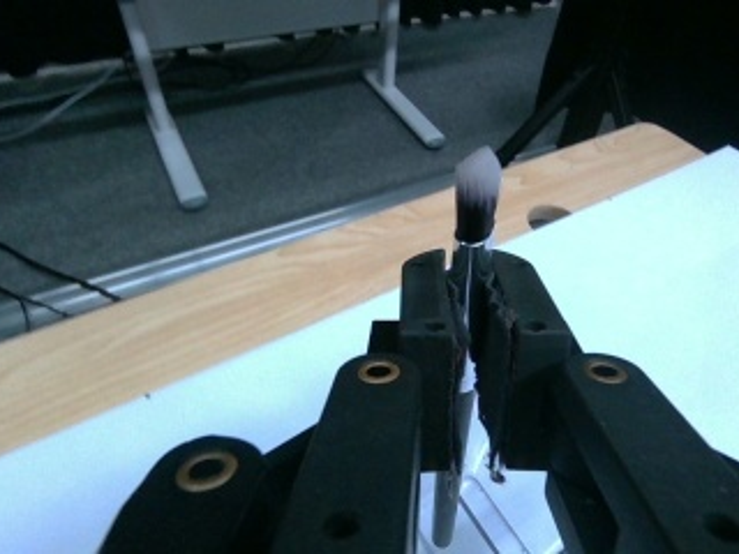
Quick one: depth of pixel (278, 405)?
a) 59.6 cm
b) 29.8 cm
Answer: b)
For the log: distance between pixel (162, 169) and pixel (444, 81)?
a) 31.4 cm
b) 107.6 cm
c) 58.1 cm
Answer: b)
Judge whether pixel (543, 255) lies more than 50 cm away from the camera.
a) No
b) Yes
Answer: a)
From the camera's point of view, is pixel (162, 169) or pixel (444, 81) farther away?
a) pixel (162, 169)
b) pixel (444, 81)
Answer: b)
When you look at this picture and think about how far things are from the camera, which would you say is nearer, pixel (105, 77) or pixel (77, 365)?
a) pixel (77, 365)
b) pixel (105, 77)
Answer: a)
So how far away from us is pixel (227, 428) in this picture?
a) 14.4 cm
b) 28.8 cm
Answer: b)
